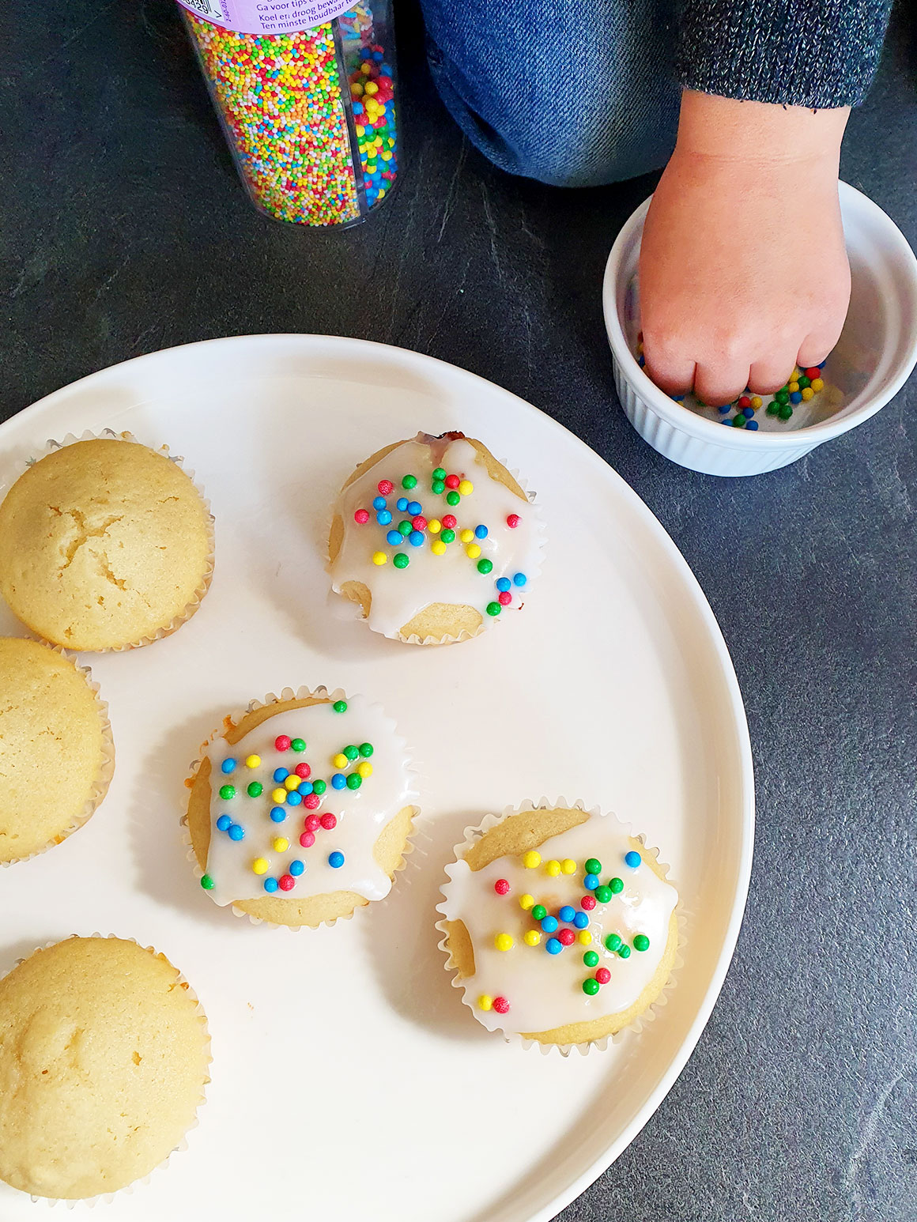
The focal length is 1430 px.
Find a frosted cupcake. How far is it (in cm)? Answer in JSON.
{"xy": [558, 924], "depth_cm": 35.6}
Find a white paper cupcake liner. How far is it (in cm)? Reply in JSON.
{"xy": [458, 982], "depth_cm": 37.0}
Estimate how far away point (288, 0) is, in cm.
34.7
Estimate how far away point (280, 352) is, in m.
0.42
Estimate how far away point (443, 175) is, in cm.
46.3
